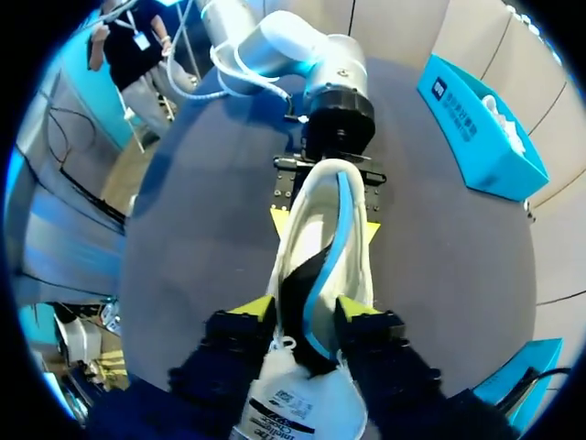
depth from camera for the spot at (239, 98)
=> 34.4 cm
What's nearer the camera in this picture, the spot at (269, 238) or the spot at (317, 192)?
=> The spot at (317, 192)
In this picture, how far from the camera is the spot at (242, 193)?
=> 26.2 cm
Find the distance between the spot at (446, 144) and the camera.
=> 31.9 cm
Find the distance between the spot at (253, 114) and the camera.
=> 32.2 cm
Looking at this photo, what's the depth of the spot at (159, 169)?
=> 27.9 cm
